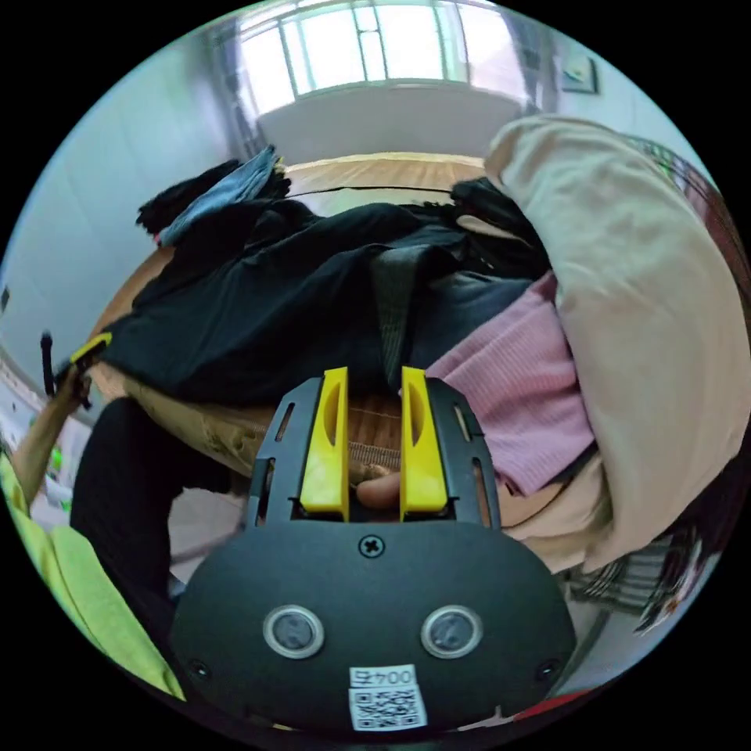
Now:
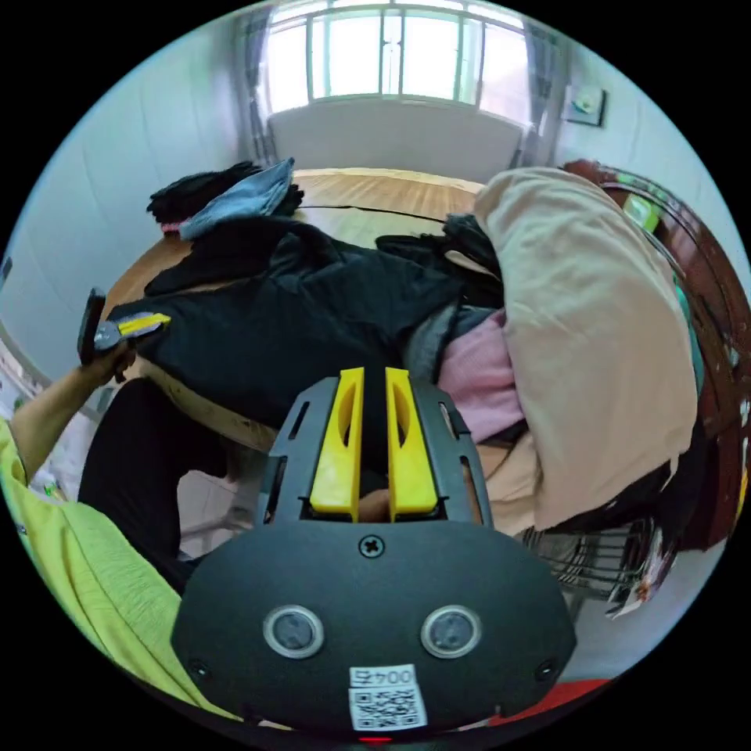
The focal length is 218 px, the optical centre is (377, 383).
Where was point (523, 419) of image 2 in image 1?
[594, 440]
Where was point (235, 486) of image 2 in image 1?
[241, 501]
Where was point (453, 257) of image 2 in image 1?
[467, 223]
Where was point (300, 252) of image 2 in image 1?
[280, 231]
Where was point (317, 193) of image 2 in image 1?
[308, 181]
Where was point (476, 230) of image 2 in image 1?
[492, 190]
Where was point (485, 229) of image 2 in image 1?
[502, 188]
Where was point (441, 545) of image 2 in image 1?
on the gripper
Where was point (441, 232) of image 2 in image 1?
[449, 200]
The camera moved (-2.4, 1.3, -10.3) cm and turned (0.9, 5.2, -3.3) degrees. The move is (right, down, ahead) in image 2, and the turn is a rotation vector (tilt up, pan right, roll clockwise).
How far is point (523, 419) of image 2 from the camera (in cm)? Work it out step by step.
Same point in image 1: (594, 440)
Lens distortion: too large to triangulate
Depth by eye ≈ 24.0 cm
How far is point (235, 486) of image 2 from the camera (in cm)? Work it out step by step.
Same point in image 1: (241, 501)
Lens distortion: too large to triangulate
Depth by eye ≈ 67.9 cm
